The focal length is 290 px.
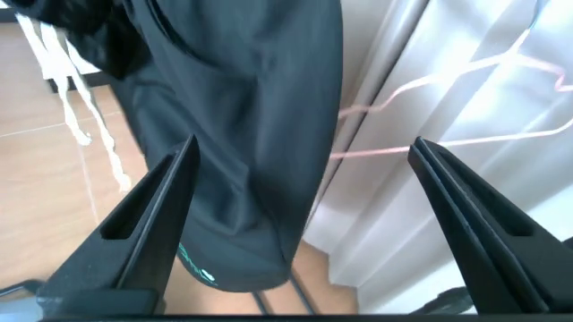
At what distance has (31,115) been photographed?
1.381 metres

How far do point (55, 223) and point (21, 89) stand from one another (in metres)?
0.862

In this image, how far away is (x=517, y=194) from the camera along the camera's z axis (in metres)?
0.551

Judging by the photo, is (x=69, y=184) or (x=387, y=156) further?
(x=69, y=184)

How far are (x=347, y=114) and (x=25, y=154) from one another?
138.5 cm

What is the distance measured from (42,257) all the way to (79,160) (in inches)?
17.66

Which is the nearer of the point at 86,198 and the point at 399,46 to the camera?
the point at 399,46

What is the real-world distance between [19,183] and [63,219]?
0.260 m

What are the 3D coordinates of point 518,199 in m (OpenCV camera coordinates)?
(0.450, 0.072, 0.547)

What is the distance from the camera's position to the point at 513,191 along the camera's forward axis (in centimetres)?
55.5

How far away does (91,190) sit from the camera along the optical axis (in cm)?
121.4

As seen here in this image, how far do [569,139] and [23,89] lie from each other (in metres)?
2.104

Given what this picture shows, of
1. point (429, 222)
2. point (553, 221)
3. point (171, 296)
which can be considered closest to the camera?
point (553, 221)

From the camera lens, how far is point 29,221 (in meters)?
1.077

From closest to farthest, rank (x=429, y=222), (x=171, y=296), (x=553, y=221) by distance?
(x=553, y=221) < (x=429, y=222) < (x=171, y=296)

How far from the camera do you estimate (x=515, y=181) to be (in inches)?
21.44

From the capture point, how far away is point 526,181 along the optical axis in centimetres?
52.8

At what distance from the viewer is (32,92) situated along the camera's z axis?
4.842 feet

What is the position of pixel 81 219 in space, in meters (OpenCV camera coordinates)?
(-0.803, 0.229, 1.129)

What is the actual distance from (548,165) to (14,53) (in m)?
2.394

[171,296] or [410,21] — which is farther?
[171,296]

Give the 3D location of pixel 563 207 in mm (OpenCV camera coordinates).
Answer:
(481, 78, 490)

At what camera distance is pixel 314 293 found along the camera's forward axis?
45.89 inches
